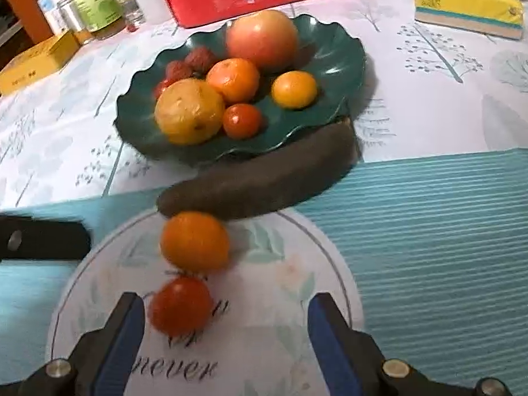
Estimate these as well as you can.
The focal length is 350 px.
If the photo is cropped starting at the upper edge, would the tomato at 241,122 be removed before the small orange at 194,238? Yes
In pixel coordinates with the origin at the top-left and y increasing downward, which has the smaller y value: the small orange at 194,238 or the tomato at 241,122? The tomato
